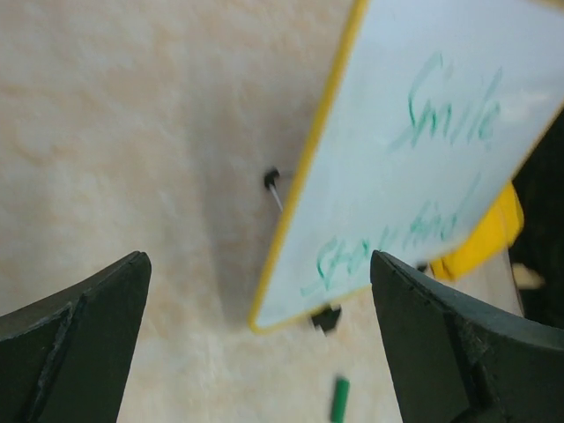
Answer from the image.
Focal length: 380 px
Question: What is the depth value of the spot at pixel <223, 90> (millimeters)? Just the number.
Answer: 399

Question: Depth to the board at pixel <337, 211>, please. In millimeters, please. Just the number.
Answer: 271

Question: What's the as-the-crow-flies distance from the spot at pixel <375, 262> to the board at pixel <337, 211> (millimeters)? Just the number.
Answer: 130

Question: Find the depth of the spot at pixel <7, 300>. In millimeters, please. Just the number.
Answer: 244

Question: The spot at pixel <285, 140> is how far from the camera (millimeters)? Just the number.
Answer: 428

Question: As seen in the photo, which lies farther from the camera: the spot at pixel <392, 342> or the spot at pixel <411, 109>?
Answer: spot at pixel <411, 109>

